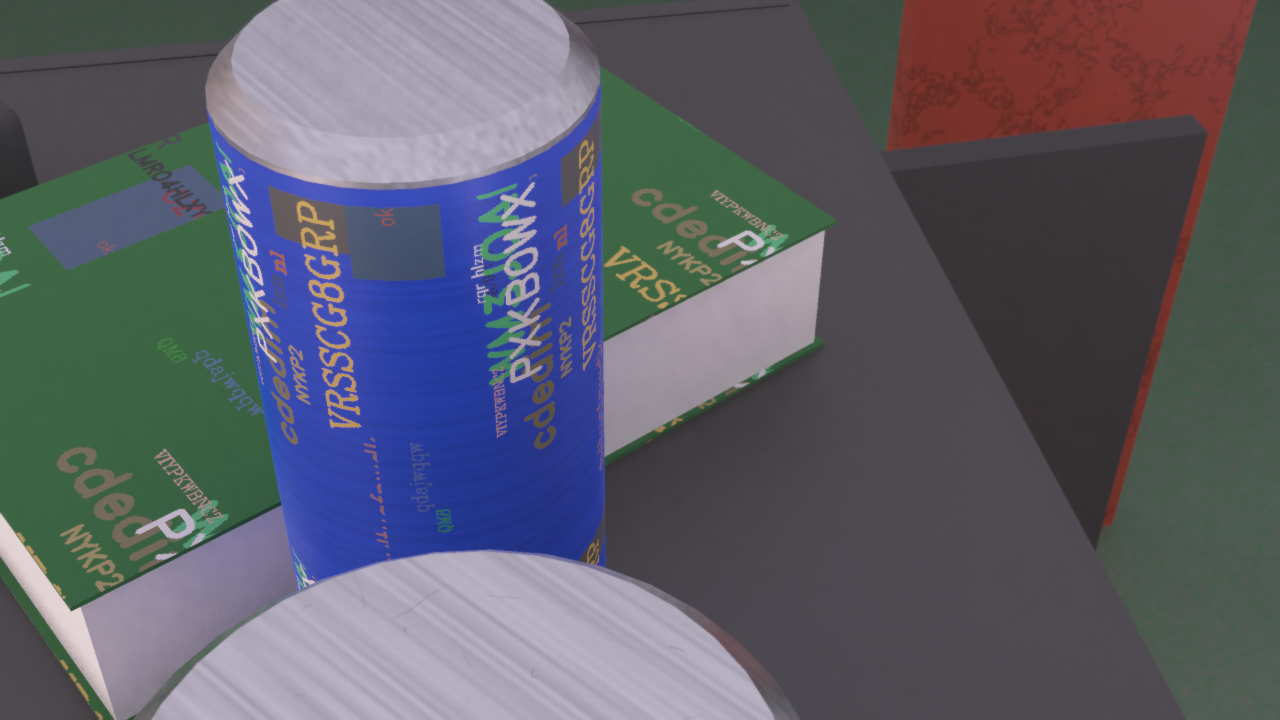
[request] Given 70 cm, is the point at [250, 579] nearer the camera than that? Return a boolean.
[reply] True
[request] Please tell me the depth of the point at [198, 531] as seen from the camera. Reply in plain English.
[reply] I'd say 28.9 cm.
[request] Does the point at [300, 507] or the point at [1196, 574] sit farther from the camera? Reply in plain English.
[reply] The point at [1196, 574] is further away.
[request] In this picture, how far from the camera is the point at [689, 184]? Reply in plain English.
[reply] Roughly 37.1 cm.
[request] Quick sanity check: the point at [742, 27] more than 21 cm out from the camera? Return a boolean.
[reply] True
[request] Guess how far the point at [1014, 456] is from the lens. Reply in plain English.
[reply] The point at [1014, 456] sits about 35.6 cm away.
